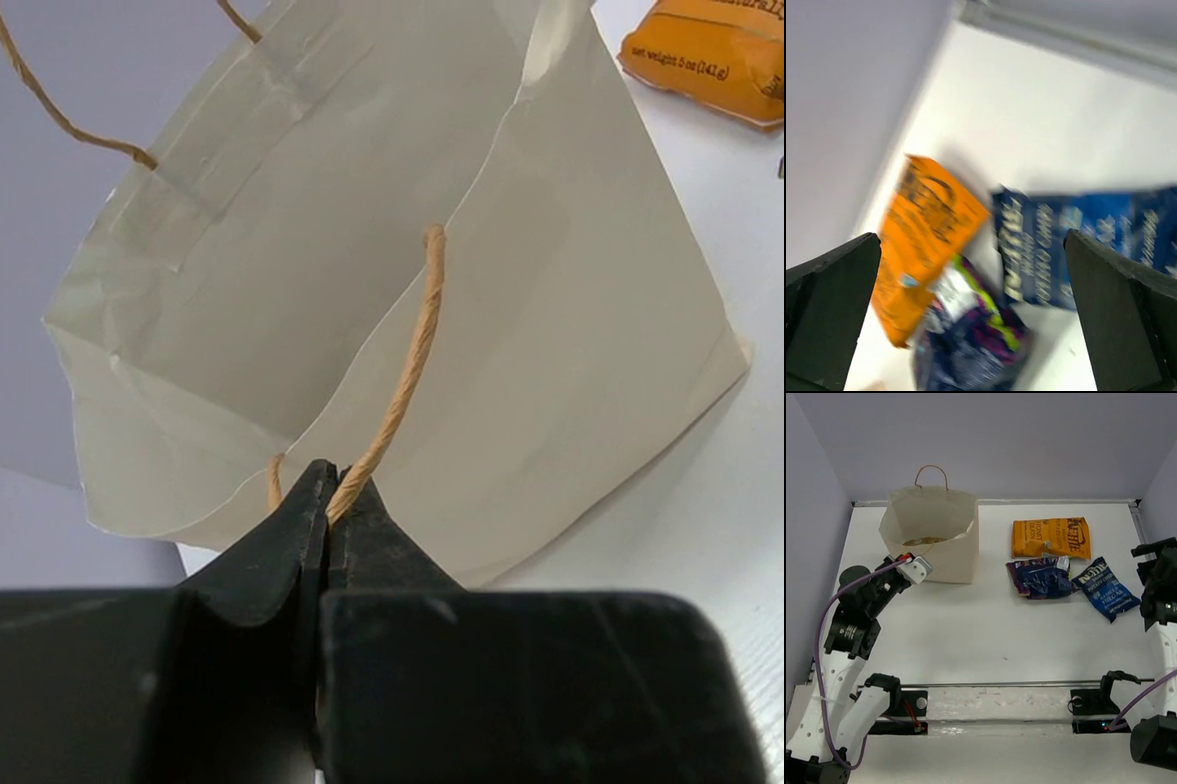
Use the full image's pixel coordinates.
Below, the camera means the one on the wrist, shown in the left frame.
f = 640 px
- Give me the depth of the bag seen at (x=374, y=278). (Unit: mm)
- 378 millimetres
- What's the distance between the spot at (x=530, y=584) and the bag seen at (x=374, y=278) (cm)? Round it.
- 22 centimetres
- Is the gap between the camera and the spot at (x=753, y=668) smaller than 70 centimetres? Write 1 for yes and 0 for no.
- 1
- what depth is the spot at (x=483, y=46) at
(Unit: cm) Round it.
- 30 centimetres
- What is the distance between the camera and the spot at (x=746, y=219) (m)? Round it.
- 0.44 metres
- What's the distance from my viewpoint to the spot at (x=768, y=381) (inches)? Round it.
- 15 inches
